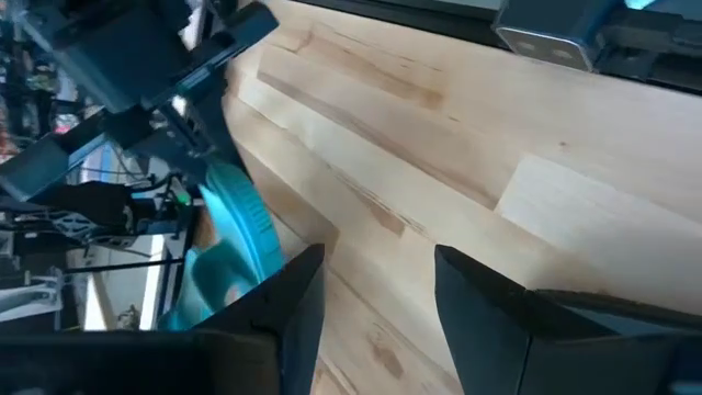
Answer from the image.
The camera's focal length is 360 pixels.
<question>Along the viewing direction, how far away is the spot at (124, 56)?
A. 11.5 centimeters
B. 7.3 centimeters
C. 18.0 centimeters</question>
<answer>C</answer>
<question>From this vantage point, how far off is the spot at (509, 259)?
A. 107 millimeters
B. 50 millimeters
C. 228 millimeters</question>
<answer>C</answer>
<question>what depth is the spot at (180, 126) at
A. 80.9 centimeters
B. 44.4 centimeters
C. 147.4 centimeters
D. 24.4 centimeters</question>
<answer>D</answer>
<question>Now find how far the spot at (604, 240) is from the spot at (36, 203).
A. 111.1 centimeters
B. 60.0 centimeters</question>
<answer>B</answer>
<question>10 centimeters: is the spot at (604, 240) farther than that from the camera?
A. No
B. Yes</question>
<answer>B</answer>
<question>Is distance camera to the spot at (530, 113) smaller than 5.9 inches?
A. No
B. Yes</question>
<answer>A</answer>
